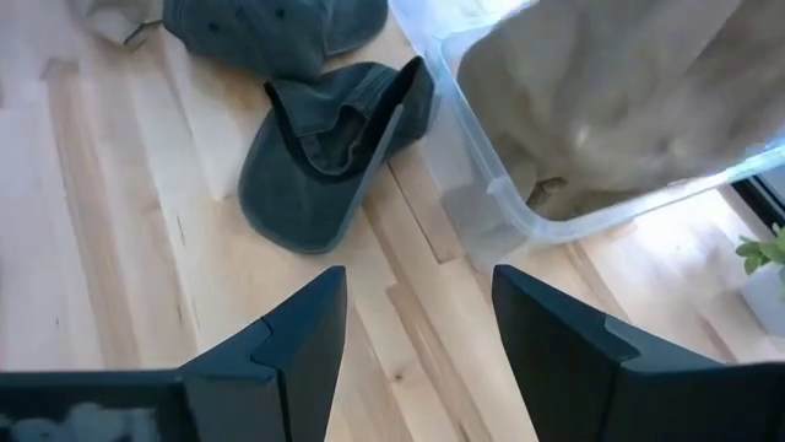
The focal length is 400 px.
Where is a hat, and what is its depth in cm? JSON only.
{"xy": [274, 37], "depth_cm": 39.2}
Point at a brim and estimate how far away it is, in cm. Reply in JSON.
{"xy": [358, 22], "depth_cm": 47.6}
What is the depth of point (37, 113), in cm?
40.4
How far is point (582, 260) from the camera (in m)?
0.399
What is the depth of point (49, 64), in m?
0.431
